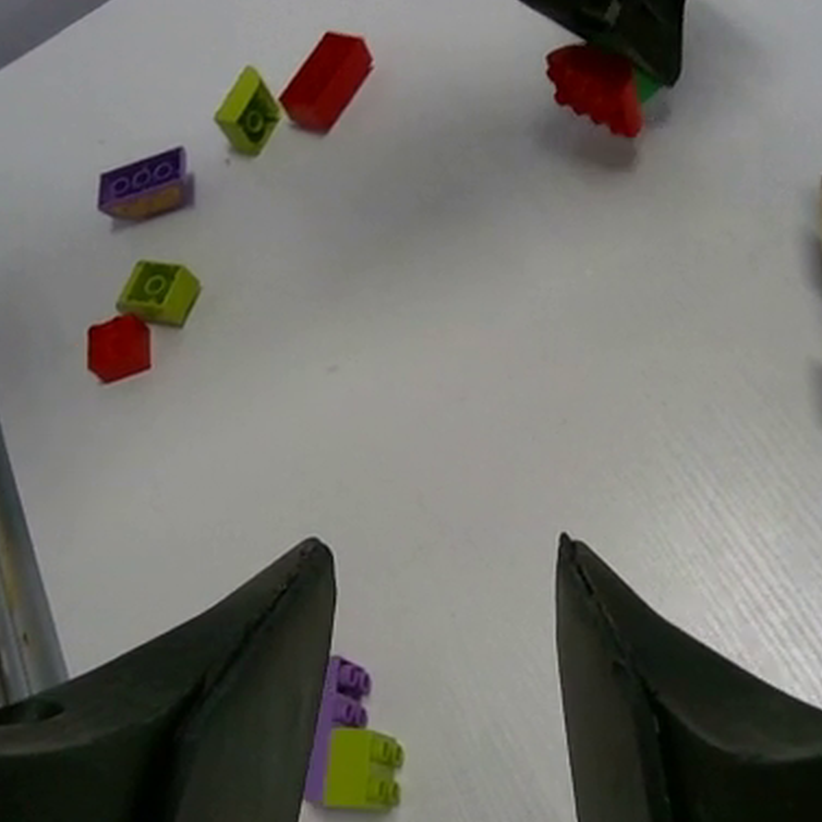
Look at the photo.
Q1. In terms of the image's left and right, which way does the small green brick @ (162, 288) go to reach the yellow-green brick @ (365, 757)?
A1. right

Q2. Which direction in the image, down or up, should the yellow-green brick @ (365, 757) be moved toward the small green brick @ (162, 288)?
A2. up

